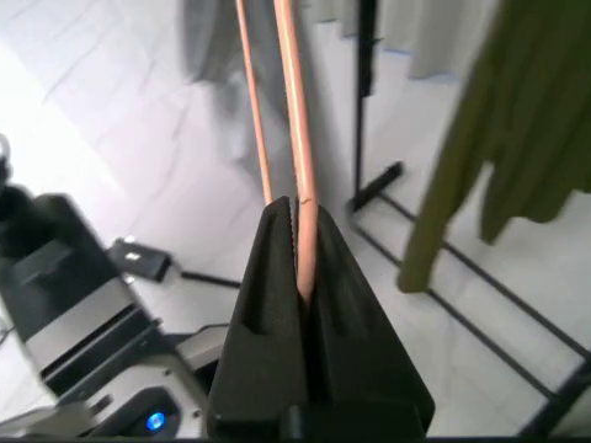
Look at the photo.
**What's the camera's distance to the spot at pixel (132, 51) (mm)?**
Approx. 1801 millimetres.

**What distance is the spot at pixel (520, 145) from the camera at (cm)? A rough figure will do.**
Approx. 59 centimetres.

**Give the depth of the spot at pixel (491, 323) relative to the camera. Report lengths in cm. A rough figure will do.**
Approx. 105 centimetres.

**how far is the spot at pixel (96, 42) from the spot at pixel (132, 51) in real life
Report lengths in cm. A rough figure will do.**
Approx. 24 centimetres.

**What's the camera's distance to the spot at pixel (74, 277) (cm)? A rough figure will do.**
Approx. 52 centimetres.

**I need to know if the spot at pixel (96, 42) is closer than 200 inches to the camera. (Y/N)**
Y.

